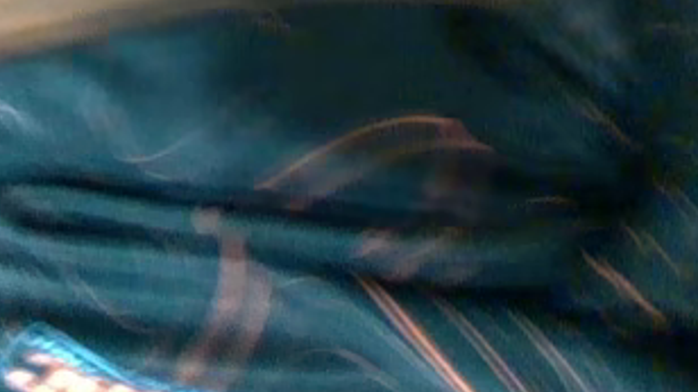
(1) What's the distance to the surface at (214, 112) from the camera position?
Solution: 219 millimetres
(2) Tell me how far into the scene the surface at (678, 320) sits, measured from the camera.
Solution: 225 millimetres
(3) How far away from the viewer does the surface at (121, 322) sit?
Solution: 213 millimetres
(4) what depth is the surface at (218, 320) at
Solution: 216 millimetres
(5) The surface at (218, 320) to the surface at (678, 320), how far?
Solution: 129 millimetres
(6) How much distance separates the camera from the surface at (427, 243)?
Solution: 221 millimetres
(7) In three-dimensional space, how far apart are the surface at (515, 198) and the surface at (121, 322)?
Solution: 121 millimetres
